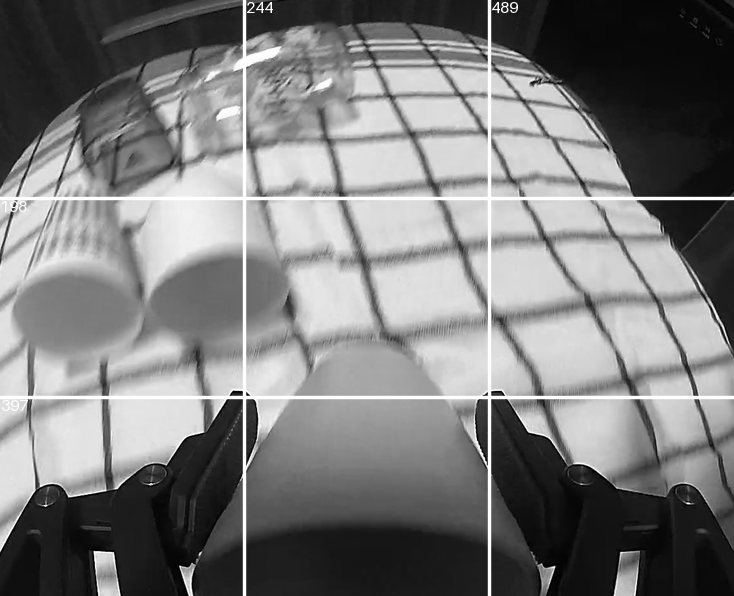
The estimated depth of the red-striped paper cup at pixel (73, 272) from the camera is 14.2 centimetres.
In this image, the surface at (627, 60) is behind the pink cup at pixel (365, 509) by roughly 42.2 centimetres.
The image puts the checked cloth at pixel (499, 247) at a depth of 22.8 centimetres.
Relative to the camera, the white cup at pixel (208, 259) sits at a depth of 14.7 centimetres.
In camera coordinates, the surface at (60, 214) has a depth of 16.5 centimetres.
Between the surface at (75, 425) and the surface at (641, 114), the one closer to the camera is the surface at (75, 425).
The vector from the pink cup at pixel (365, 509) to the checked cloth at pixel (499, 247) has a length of 19.3 centimetres.
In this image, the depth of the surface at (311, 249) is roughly 22.5 centimetres.
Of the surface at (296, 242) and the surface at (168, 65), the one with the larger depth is the surface at (168, 65).
